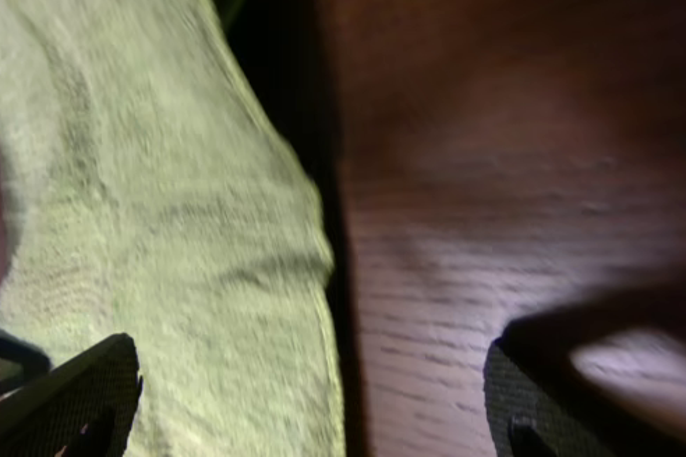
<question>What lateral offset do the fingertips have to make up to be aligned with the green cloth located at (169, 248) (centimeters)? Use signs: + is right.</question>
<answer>-5.1</answer>
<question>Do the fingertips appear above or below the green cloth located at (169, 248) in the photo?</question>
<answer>below</answer>
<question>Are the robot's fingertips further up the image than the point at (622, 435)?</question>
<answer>yes</answer>
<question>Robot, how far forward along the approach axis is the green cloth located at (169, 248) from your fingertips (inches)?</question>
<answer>2.7</answer>
